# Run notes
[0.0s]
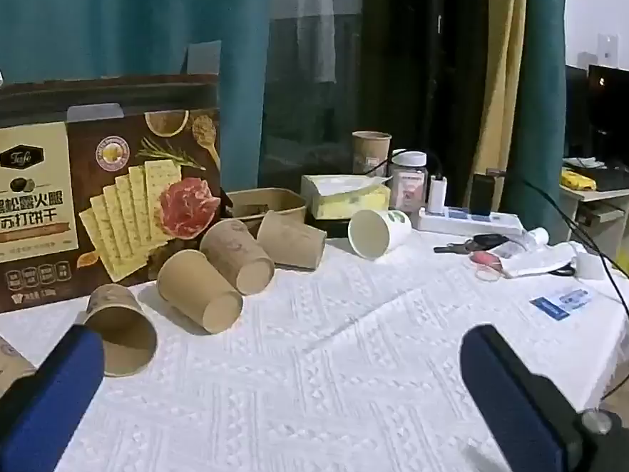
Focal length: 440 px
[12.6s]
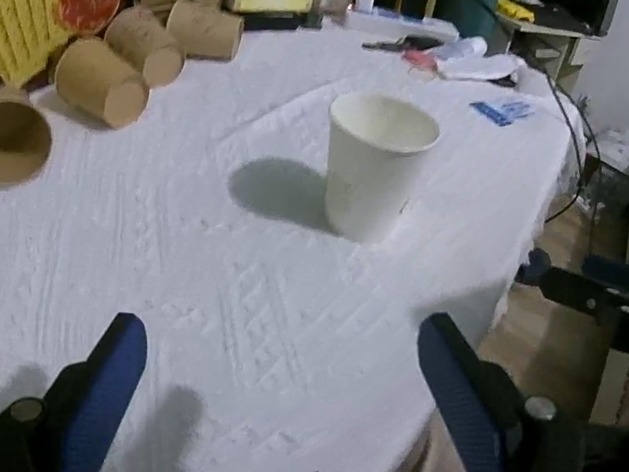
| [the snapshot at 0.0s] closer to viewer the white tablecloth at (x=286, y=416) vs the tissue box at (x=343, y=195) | white tablecloth |
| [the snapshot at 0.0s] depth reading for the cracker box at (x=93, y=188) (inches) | 19.0 |
